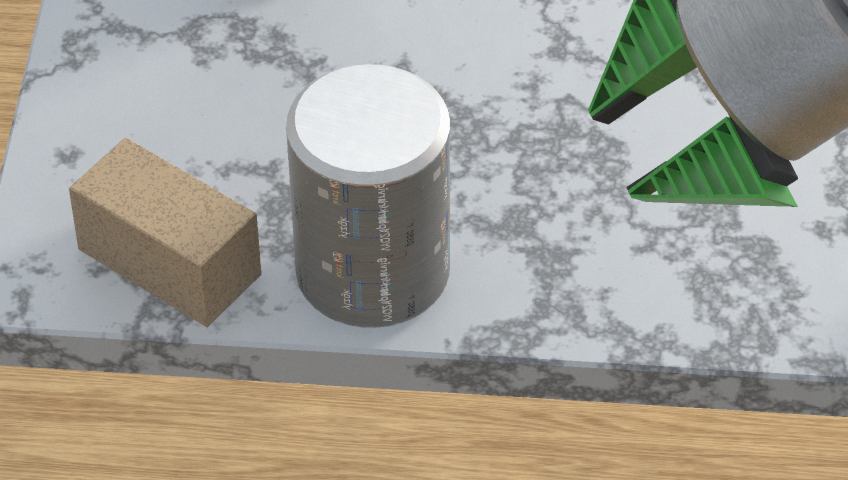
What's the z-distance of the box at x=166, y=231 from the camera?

It's about 1.31 metres away.

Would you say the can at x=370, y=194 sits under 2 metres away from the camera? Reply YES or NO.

YES

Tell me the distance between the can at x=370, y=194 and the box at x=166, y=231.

0.11 metres or so.

